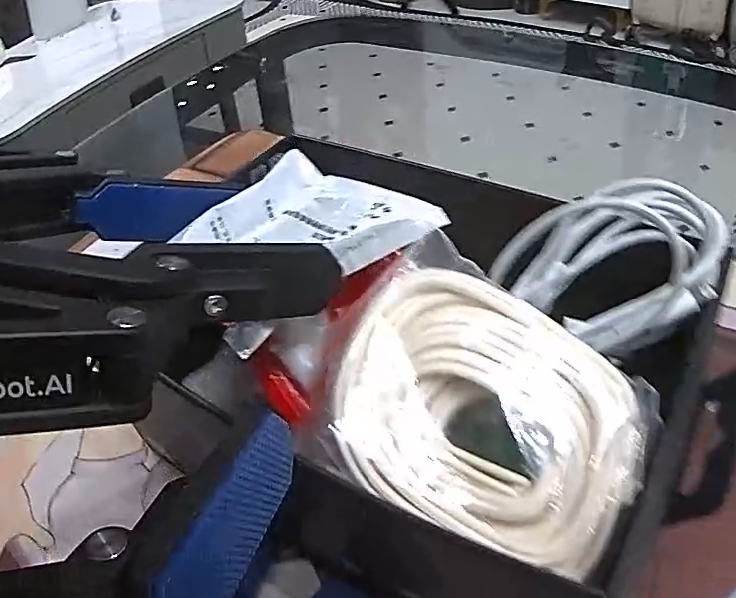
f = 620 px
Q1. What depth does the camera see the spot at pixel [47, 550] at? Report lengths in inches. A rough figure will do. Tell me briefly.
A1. The camera sees the spot at pixel [47, 550] at a depth of 8 in.

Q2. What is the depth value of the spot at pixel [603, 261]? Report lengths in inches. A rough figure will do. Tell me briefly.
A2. The spot at pixel [603, 261] has a depth from the camera of 7 in.

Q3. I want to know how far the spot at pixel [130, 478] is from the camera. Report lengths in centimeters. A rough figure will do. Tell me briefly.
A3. From the lens, the spot at pixel [130, 478] is about 22 cm away.

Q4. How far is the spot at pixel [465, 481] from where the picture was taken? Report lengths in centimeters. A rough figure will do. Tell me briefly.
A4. The spot at pixel [465, 481] sits 14 cm from the camera.

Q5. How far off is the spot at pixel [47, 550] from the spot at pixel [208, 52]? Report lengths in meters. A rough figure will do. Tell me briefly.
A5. From the spot at pixel [208, 52] to the spot at pixel [47, 550] it is 1.02 m.

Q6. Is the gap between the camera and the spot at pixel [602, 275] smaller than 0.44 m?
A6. yes

